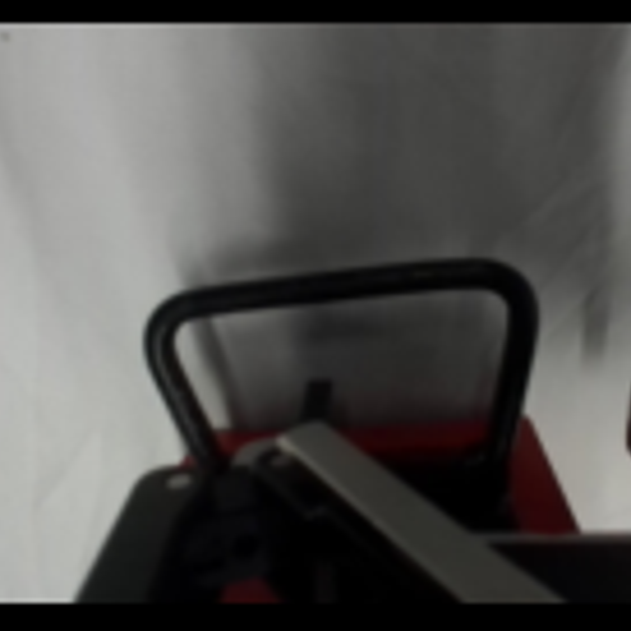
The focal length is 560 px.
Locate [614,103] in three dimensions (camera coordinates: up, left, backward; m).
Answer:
(0.062, -0.087, -0.155)

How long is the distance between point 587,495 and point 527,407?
0.153ft

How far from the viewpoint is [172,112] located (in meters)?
0.171

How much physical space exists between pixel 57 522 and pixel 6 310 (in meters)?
0.092

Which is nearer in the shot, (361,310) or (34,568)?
(361,310)

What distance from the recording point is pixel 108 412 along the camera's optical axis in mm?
213

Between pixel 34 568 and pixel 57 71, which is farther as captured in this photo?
pixel 34 568

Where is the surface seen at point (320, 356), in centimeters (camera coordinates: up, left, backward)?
(-1.5, -0.2, -19.5)

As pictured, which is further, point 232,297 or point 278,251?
point 278,251

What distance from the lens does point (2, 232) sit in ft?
0.628

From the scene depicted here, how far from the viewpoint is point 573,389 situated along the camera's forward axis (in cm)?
18.9

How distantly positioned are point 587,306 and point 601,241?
22 millimetres

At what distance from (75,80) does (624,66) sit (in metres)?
0.158

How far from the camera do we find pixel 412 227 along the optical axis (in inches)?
6.89

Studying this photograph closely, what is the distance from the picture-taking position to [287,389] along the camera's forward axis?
7.92 inches

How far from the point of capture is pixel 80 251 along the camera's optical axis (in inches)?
7.51

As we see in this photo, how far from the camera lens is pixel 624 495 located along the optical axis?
20.2 cm
